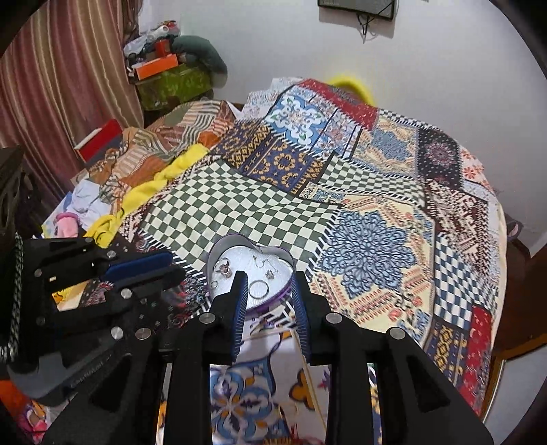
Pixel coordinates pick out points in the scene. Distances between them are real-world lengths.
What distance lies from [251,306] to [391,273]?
0.548 feet

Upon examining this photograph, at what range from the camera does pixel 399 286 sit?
199 mm

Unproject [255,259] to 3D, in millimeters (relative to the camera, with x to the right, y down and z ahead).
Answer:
(-13, 38, 244)

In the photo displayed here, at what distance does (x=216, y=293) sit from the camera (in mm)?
216

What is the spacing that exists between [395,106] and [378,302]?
1.230m

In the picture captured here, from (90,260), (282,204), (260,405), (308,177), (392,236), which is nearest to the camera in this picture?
(90,260)

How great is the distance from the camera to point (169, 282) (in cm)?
13.3

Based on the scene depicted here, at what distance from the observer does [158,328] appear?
205 millimetres

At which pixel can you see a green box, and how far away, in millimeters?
[174, 86], 1090 millimeters

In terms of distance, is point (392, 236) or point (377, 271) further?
point (392, 236)

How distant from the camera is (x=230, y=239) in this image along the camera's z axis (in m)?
0.253

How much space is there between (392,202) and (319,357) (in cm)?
30.8

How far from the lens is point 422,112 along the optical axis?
2.719ft

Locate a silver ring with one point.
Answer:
(259, 289)

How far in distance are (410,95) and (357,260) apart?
1.178 metres

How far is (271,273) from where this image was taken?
0.228 metres

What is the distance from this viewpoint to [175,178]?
15.71 inches

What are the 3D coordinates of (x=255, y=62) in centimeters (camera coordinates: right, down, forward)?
(-7.4, -111.0, 111.0)

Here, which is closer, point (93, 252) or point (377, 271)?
point (93, 252)
